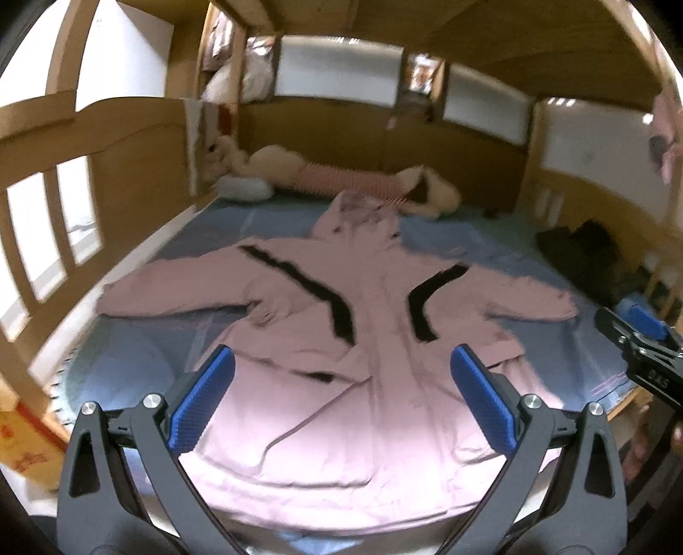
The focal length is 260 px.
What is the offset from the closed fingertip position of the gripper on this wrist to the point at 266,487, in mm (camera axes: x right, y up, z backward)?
(-75, -180, -57)

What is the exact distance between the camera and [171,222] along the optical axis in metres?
0.789

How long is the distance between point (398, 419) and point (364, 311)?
223mm

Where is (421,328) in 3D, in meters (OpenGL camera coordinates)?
(0.139, -0.101, -0.440)

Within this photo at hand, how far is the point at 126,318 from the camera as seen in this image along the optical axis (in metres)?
0.403

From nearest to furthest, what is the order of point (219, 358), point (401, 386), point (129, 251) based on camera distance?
point (219, 358), point (401, 386), point (129, 251)

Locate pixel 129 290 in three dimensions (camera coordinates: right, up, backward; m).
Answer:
(-0.461, -0.041, -0.435)

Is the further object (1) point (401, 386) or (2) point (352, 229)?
(2) point (352, 229)

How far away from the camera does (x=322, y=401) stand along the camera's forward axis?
29.6 cm

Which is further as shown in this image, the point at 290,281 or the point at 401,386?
the point at 290,281

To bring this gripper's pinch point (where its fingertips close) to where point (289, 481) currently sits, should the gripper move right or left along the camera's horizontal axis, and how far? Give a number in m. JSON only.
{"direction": "left", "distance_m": 0.050}

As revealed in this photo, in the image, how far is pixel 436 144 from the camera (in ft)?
4.404

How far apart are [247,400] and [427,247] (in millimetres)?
731

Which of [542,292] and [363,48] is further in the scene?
[363,48]

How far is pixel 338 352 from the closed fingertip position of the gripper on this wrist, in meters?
0.257

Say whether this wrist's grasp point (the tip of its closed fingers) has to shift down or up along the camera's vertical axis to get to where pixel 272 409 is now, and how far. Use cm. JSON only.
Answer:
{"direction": "down", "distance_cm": 12.6}

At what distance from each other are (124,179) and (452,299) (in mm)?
892

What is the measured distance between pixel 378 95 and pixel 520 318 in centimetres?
135.1

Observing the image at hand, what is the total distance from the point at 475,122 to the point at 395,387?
5.352 feet

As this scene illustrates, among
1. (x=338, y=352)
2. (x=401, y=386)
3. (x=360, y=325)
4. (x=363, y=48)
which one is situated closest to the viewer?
(x=401, y=386)

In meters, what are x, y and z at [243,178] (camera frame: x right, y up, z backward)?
(-0.430, 0.409, -1.054)

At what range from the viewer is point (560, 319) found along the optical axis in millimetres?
536

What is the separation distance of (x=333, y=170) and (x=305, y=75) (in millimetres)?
647

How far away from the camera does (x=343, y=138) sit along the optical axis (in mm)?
1318

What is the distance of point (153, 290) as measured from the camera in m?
0.449

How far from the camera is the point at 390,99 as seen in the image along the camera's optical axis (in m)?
1.269

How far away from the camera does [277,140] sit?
129.9 cm
